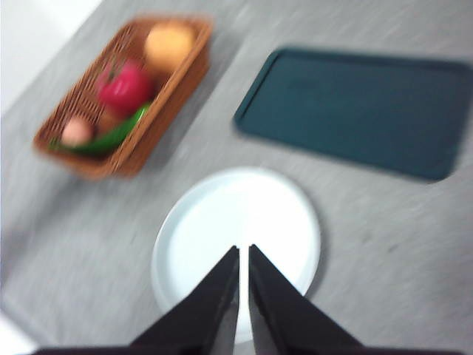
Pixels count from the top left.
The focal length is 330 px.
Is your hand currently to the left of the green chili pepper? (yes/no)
no
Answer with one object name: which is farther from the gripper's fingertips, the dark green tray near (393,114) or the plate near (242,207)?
the dark green tray
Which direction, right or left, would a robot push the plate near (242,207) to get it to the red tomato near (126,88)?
left
